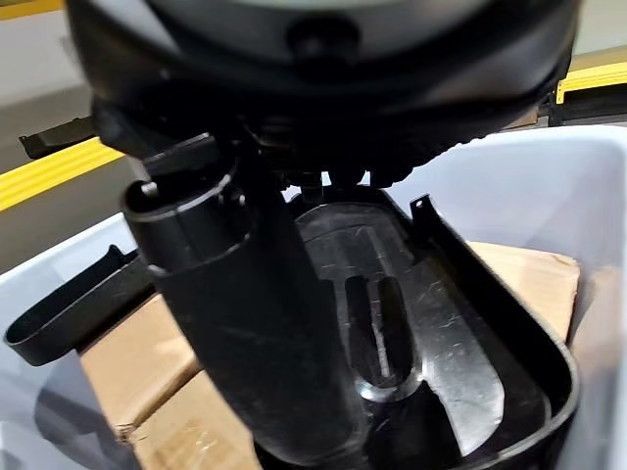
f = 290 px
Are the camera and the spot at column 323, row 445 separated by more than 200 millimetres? No.
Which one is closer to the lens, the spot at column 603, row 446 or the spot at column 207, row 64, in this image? The spot at column 207, row 64.
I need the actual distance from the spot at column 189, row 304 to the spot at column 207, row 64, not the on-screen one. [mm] Roughly 46 millimetres.
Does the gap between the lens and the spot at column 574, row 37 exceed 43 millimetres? Yes.
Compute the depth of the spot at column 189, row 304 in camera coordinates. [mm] Roughly 62 millimetres.
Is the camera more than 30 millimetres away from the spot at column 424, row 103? Yes.
